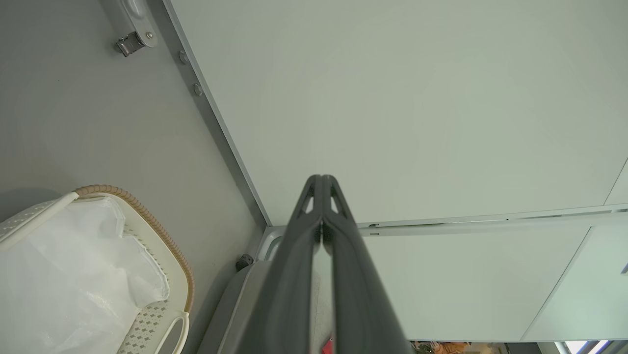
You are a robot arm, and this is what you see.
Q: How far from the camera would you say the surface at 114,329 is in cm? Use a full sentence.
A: Seen from the camera, the surface at 114,329 lies at a depth of 38.3 cm.
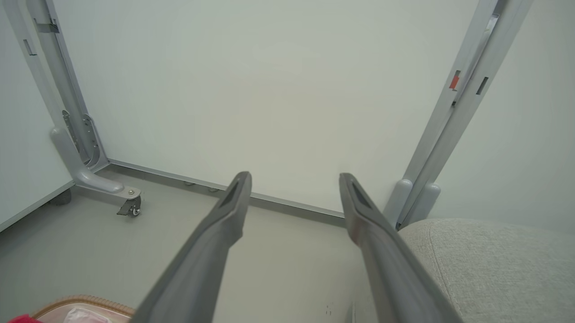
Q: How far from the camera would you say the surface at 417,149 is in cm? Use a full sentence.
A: Seen from the camera, the surface at 417,149 lies at a depth of 50.9 cm.
